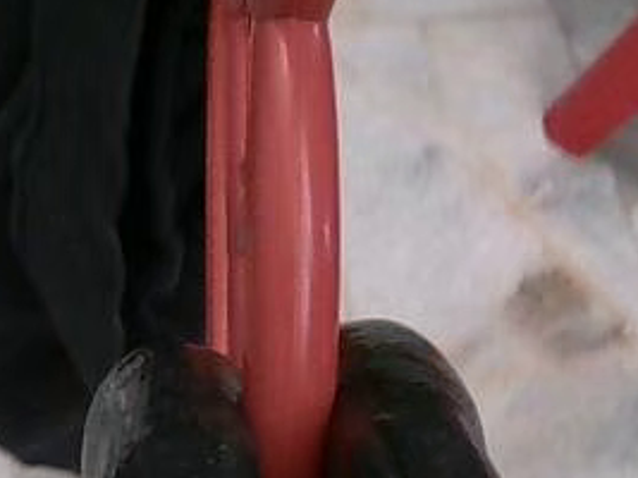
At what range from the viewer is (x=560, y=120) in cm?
107.3

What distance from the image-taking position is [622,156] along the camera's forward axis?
110.3 cm

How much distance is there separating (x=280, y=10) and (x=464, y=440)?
41 mm

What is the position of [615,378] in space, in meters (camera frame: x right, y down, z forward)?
(0.291, 0.140, 0.985)

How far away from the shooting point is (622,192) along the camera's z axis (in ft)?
3.548

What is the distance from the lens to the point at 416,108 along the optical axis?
3.501 ft

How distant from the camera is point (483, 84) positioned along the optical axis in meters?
1.103

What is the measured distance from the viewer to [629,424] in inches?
38.14

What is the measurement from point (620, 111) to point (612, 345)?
0.235m

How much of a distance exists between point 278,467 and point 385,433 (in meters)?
0.012

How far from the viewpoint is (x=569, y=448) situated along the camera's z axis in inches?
37.12

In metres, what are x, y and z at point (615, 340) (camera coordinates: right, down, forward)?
(0.295, 0.104, 1.003)

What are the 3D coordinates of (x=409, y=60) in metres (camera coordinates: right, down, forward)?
(0.096, -0.192, 1.093)

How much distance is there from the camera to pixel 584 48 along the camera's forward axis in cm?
115.7

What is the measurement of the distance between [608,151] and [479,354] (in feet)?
0.965

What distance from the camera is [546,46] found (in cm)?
114.7
